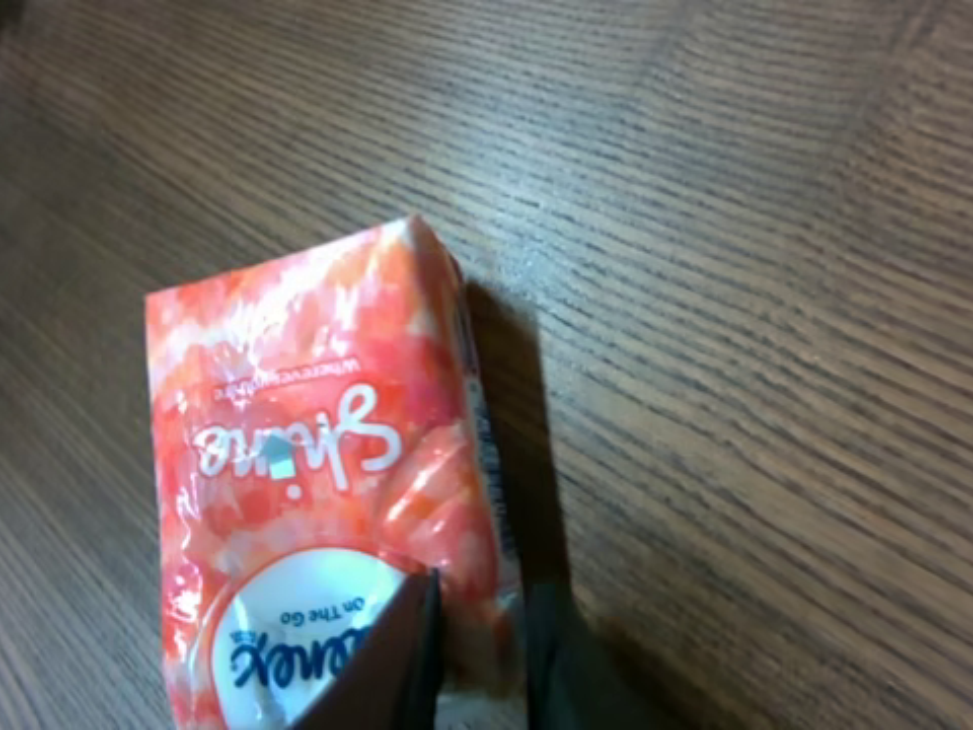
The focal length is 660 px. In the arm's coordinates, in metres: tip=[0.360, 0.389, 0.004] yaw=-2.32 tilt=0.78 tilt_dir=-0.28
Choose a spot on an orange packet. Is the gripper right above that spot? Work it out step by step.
Orange packet: pixel (325, 459)
Where the gripper would land: (482, 604)
Offset right in the image ≈ -0.020 m
Offset up in the image ≈ 0.021 m
Image right, in the arm's axes = (cos(yaw), sin(yaw)) = (cos(-2.32), sin(-2.32)) = (-0.681, -0.732)
Image up, in the arm's axes = (-sin(yaw), cos(yaw)) = (0.732, -0.681)
Move = offset right * image right + offset up * image up = -0.020 * (-0.681, -0.732) + 0.021 * (0.732, -0.681) = (0.029, 0.000) m
New position = tip + move = (0.360, 0.389) + (0.029, 0.000) = (0.389, 0.389) m
Length of the move = sqrt(0.029^2 + 0.000^2) = 0.029 m
Lined up (within 0.02 m)? 0.029 >= 0.02, so no
